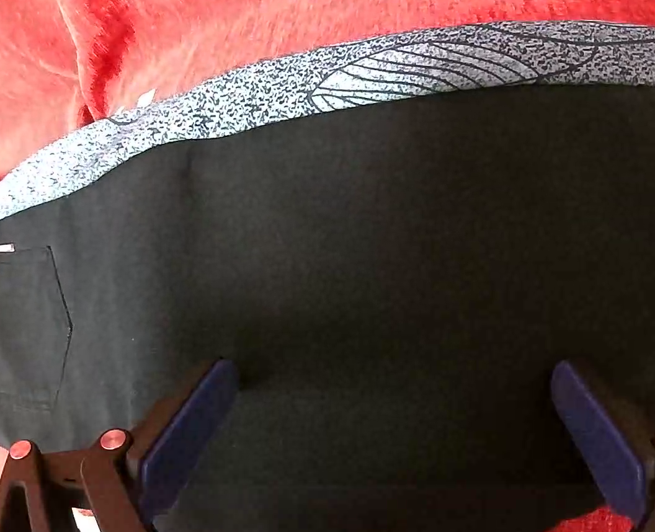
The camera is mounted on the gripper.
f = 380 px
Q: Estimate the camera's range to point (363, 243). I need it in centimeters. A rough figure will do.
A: 12 centimeters
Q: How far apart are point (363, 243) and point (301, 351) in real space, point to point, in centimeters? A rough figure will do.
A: 4 centimeters
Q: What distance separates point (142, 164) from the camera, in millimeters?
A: 159 millimeters
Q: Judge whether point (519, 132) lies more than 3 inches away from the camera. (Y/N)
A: Y
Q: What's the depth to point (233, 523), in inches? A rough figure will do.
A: 5 inches
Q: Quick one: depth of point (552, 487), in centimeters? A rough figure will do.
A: 9 centimeters
